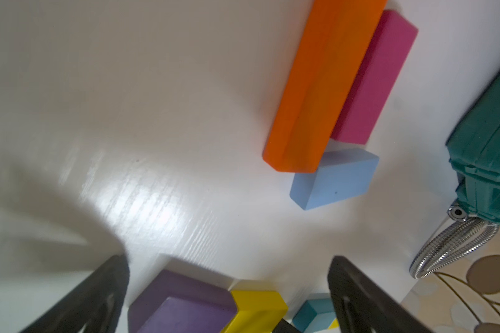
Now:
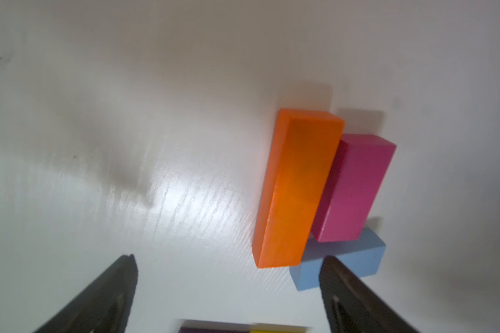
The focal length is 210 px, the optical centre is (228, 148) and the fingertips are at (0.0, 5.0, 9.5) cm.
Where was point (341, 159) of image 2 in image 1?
[377, 35]
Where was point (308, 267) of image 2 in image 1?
[323, 174]
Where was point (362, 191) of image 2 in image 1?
[383, 83]
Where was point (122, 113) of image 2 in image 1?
out of view
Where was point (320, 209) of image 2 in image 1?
[347, 100]
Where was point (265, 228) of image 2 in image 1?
[291, 121]
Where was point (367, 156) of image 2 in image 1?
[397, 37]
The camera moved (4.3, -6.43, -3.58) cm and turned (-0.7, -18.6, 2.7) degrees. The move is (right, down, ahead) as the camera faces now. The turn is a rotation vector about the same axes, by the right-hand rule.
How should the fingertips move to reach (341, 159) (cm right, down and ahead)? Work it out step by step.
Match in image 1: (377, 35)
Lens distortion: small
Corrected for the turn = (377, 35) rotated by (0.7, 18.6, -2.7) degrees = (510, -24)
Shift in y = -24 - 159 = -183 px
Pixels from centre = -24 - 148 = -172 px
Depth = (focal length · move down - pixels from centre · move ahead) / shift = (210 · (-6.43) - (-172) · (-3.58)) / (-183) = (-1350.3 - 615.76) / (-183) = -1966.06 / (-183) = 10.7 cm
Right of the camera = (x - centre x) · depth / focal length = (341 - 228) · 10.7 / 210 = 5.8 cm
Down from the camera = (y - centre y) · depth / focal length = (159 - 148) · 10.7 / 210 = 0.6 cm
From the fingertips = (right, down, depth) - fingertips = (5.8, 0.6, 10.7) - (0.0, 5.0, 9.5) = (5.8, -4.4, 1.2) cm
Would the fingertips close on that exact spot? no
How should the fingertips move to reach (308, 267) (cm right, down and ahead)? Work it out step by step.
Match in image 1: (323, 174)
Lens distortion: small
Corrected for the turn = (323, 174) rotated by (0.7, 18.6, -2.7) degrees = (425, 170)
Shift in x = 425 - 308 = 117 px
Pixels from centre = 425 - 228 = 197 px
Depth = (focal length · move right - pixels from centre · move ahead) / shift = (210 · 4.3 - 197 · (-3.58)) / 117 = (903 - (-705.26)) / 117 = 1608.26 / 117 = 13.7 cm
Right of the camera ≈ 5.3 cm
Down from the camera ≈ 7.2 cm
From the fingertips = (right, down, depth) - fingertips = (5.3, 7.2, 13.7) - (0.0, 5.0, 9.5) = (5.3, 2.2, 4.2) cm
Would the fingertips close on that exact spot? no
